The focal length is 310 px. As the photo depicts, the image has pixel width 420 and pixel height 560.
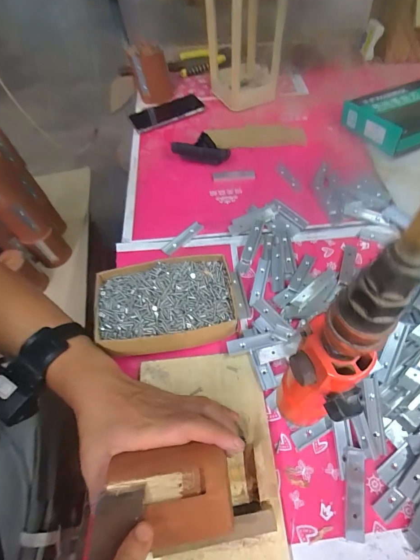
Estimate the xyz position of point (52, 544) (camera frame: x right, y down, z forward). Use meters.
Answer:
(-0.184, 0.312, 0.385)

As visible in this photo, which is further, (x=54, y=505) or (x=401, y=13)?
(x=401, y=13)

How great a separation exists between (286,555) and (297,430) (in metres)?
0.11

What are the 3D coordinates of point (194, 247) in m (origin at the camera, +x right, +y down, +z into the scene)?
(-0.023, -0.054, 0.502)

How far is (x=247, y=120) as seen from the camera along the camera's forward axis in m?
0.68

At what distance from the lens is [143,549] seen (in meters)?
0.22

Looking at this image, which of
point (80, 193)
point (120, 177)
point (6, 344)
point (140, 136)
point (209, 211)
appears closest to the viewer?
point (6, 344)

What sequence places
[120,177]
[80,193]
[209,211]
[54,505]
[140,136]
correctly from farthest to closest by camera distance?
[120,177], [80,193], [140,136], [209,211], [54,505]

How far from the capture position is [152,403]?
0.32 m

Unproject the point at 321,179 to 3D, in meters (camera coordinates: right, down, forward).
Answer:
(0.213, -0.191, 0.560)

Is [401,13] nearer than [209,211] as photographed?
No

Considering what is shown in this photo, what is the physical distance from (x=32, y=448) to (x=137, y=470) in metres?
0.24

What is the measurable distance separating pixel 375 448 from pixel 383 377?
0.08m

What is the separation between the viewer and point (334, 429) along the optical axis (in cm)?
33.6

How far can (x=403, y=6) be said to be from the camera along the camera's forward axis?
661mm

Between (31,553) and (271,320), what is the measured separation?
0.39m

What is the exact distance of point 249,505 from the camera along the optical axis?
0.30m

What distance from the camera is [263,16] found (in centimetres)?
76.5

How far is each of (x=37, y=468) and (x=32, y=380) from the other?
167 millimetres

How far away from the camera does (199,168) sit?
23.28 inches

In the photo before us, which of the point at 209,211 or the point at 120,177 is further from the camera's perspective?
the point at 120,177

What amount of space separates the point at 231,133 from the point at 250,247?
1.004 feet

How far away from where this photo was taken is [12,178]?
669 mm
